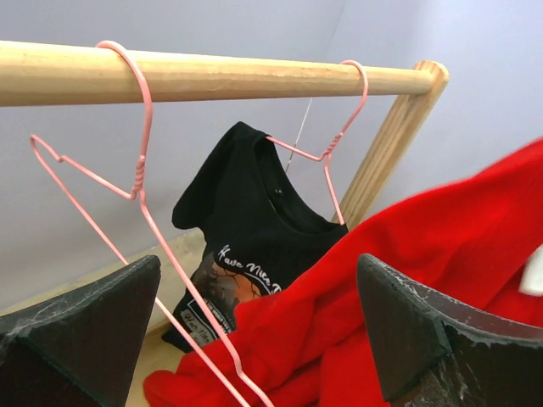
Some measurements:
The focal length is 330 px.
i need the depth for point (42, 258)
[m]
~0.604 m
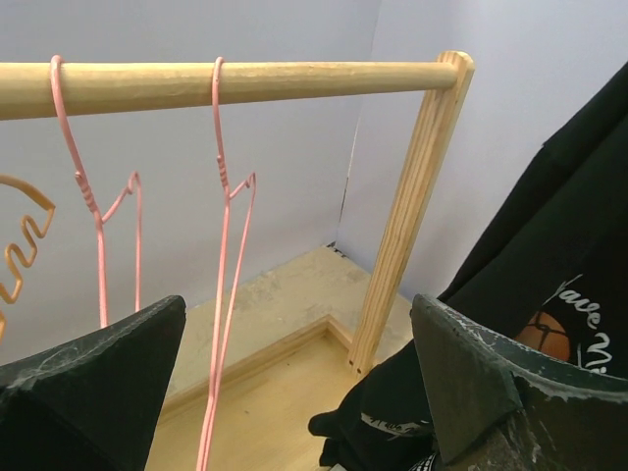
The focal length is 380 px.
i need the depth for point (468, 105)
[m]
~0.749 m
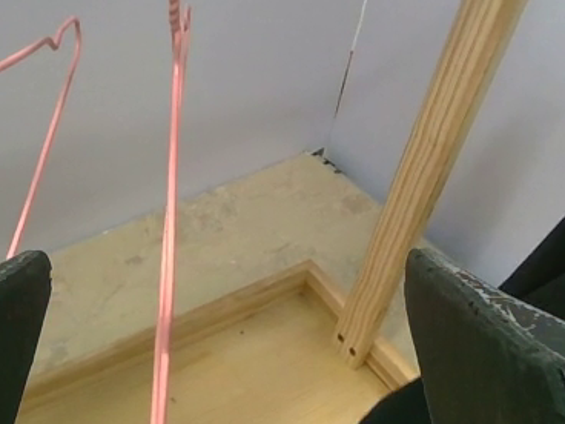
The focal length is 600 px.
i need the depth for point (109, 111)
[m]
~0.735 m
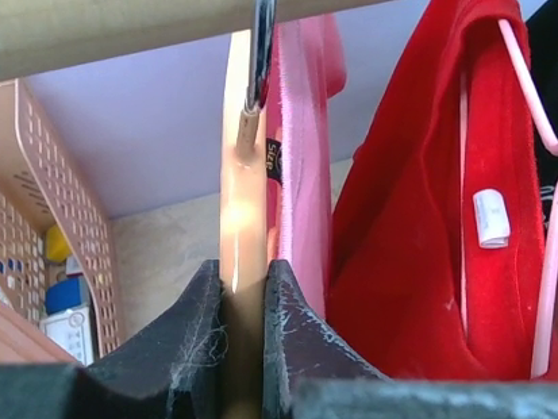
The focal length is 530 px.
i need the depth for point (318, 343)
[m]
~0.087 m
